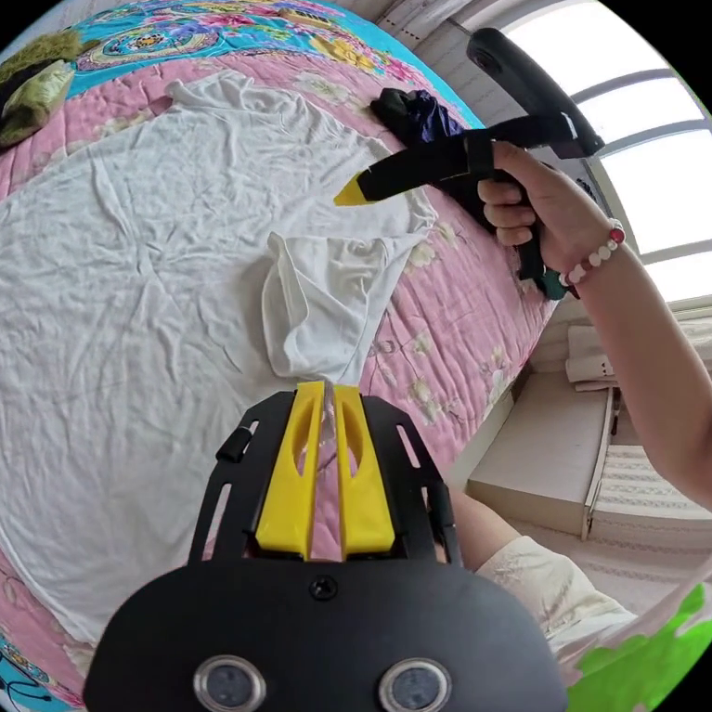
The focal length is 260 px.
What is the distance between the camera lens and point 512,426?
1.16 m

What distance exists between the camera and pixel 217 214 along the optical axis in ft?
0.64

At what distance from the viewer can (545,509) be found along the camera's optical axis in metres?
0.75

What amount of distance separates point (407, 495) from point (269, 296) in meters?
0.18

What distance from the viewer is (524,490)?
81.4 cm

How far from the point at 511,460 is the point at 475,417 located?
2.964 feet

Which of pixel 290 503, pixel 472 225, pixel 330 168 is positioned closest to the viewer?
pixel 290 503

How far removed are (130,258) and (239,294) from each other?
0.321 feet

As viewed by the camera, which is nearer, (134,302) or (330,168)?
(134,302)

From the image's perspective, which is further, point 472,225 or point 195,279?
point 472,225

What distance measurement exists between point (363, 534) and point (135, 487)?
0.559 ft

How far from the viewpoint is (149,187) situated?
0.526 ft

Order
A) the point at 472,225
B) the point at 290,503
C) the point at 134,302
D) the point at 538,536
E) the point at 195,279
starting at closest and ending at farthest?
the point at 290,503
the point at 134,302
the point at 195,279
the point at 472,225
the point at 538,536

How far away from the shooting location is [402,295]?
0.28 meters

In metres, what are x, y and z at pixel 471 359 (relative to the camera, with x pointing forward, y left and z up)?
(0.338, -0.157, -0.003)

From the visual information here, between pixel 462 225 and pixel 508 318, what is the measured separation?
0.575ft

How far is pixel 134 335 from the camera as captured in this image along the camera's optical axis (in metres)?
0.14

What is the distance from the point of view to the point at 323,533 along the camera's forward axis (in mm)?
196

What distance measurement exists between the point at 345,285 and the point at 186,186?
0.590 feet

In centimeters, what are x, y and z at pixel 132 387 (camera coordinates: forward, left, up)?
(13.7, 15.2, -1.8)

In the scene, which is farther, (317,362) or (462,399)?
(462,399)

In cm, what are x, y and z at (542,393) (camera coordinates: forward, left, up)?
(123.2, -103.5, -17.7)

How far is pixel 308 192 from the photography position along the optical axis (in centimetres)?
25.0
